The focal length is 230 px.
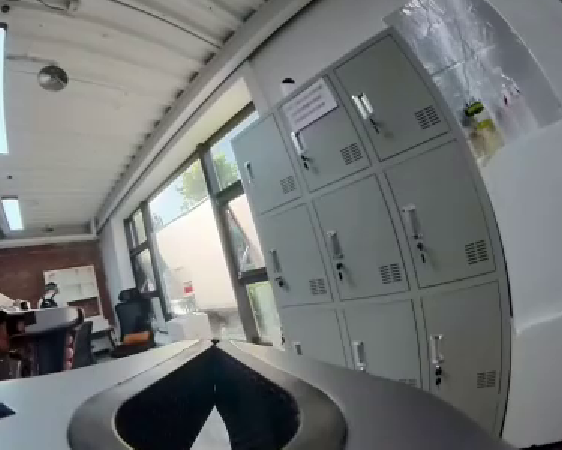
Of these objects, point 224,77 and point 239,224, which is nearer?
point 224,77

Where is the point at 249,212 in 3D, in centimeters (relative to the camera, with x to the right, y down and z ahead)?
(-29.9, -12.3, 217.4)

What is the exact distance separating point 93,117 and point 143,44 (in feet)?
3.08

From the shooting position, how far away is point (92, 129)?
5.633 ft

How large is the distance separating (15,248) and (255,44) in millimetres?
5043

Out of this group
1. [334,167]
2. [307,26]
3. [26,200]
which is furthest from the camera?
[26,200]

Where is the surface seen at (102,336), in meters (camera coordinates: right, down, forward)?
(-3.316, 2.216, 3.196)

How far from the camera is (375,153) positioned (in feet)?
2.66

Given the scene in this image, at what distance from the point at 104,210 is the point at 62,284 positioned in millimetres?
1693

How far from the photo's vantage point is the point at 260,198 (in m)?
1.10

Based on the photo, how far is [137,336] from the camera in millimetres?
2350

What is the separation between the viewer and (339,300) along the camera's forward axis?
2.979 ft

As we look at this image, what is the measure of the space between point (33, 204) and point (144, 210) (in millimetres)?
1887

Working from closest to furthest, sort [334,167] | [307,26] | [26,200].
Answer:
[334,167] → [307,26] → [26,200]

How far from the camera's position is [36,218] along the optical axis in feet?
8.29

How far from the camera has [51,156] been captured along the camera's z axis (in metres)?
1.69

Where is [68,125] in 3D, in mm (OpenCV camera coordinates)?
(-2002, -1025, 1480)

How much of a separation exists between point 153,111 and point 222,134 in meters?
0.78

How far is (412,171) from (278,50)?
1409 mm

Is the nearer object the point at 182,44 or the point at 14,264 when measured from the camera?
the point at 182,44

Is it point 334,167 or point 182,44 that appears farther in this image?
point 182,44

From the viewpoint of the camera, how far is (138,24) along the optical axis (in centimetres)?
107.0

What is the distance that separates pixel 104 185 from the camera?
275.4cm
